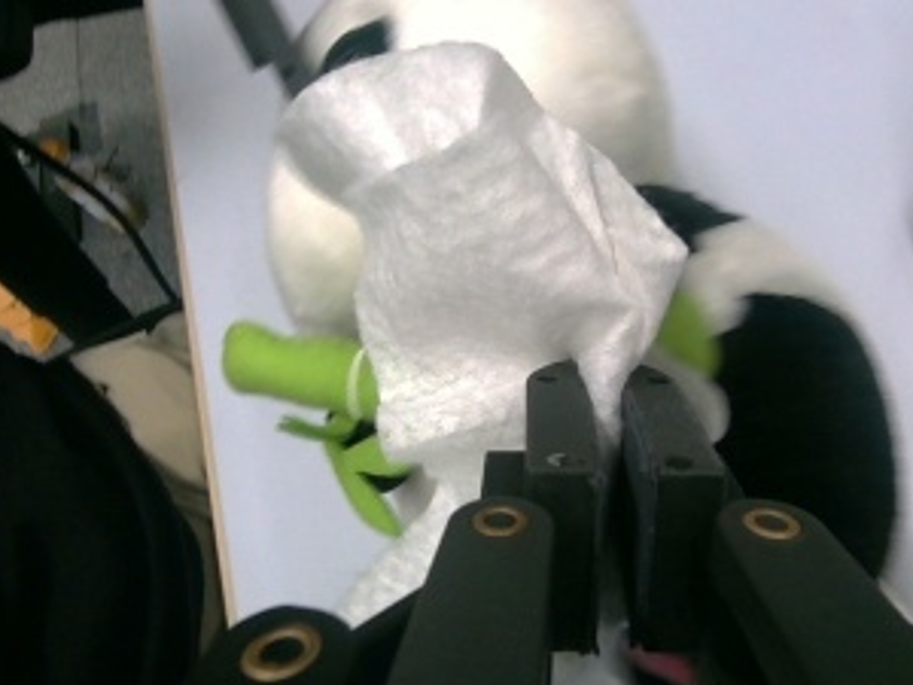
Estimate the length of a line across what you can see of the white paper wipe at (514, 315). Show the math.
Real span: about 5.4 cm
Endpoints: (362, 337), (669, 294)
Span in pixels = sqrt((669 - 362)^2 + (337 - 294)^2) = 310 px
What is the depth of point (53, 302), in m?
0.543
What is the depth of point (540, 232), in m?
0.100
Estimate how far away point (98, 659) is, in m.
0.309
